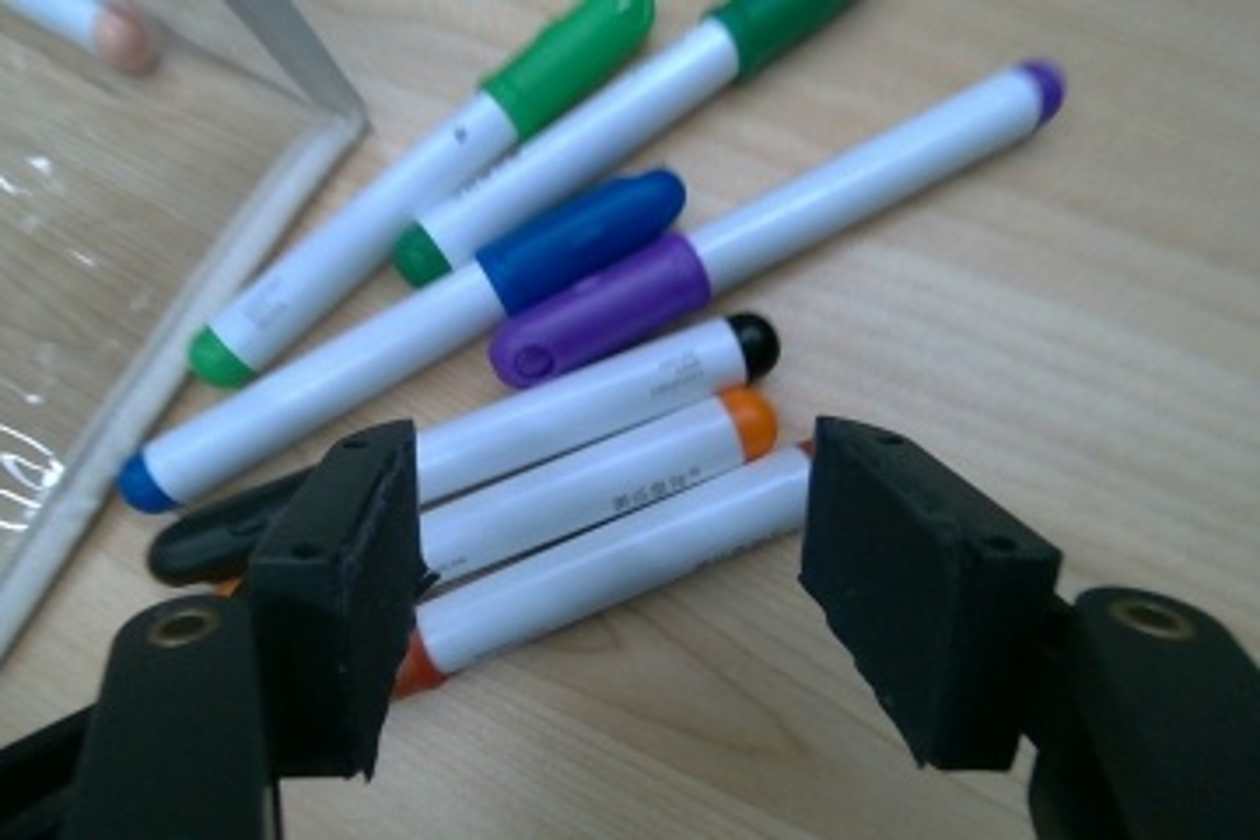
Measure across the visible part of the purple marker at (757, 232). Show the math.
True size ≈ 13.4 cm
Edges: (500, 367), (1061, 74)
Apparent size = √((1061 − 500)² + (367 − 74)²) = 633 px
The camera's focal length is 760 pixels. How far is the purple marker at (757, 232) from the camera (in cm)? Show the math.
Depth = focal length × true size ÷ apparent size = 760 × 13.4 ÷ 633 = 16.1 cm
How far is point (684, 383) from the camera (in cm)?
15.1
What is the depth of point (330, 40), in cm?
19.7
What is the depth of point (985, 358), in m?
0.160
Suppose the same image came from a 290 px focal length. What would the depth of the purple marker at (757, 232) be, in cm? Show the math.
Depth = focal length × true size ÷ apparent size = 290 × 13.4 ÷ 633 = 6.1 cm
